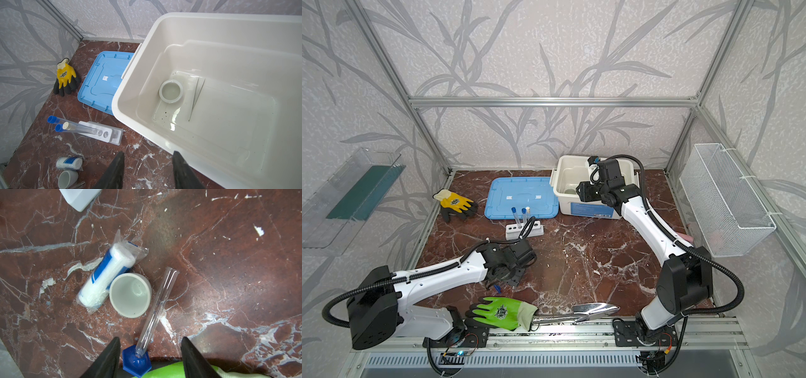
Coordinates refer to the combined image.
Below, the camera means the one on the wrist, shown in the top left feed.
fingers to the white bin near (229, 19) how far
[cm] Round it. Just the number.
Answer: 24
Operator question: is the small white bowl near (170, 91) on the right of the gripper?
Answer: yes
How far must I push the gripper forward so the fingertips line up with the small white bowl near (170, 91) in cm? Round it. Just the number.
Answer: 25
